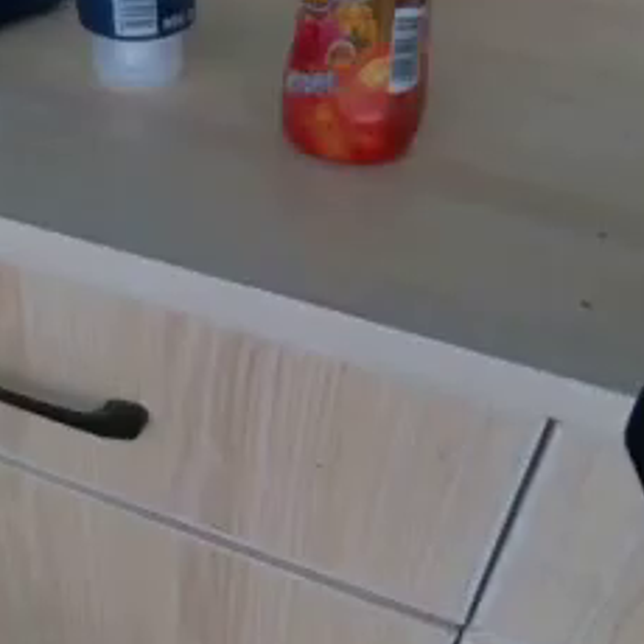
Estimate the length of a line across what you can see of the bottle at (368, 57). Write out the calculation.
Actual span ≈ 6.0 cm
Edge pixels: (291, 53), (431, 61)
Span in the image = √((431 − 291)² + (61 − 53)²) = 140 px
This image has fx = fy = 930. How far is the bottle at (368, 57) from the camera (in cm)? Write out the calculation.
Distance = focal length × actual span / span in the image = 930 × 6.0 / 140 = 39.9 cm
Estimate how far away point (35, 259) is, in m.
0.384
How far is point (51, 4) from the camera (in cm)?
53.6
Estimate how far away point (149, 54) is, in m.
0.451
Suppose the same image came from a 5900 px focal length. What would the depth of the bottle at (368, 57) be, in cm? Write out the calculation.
Distance = focal length × actual span / span in the image = 5900 × 6.0 / 140 = 252.9 cm
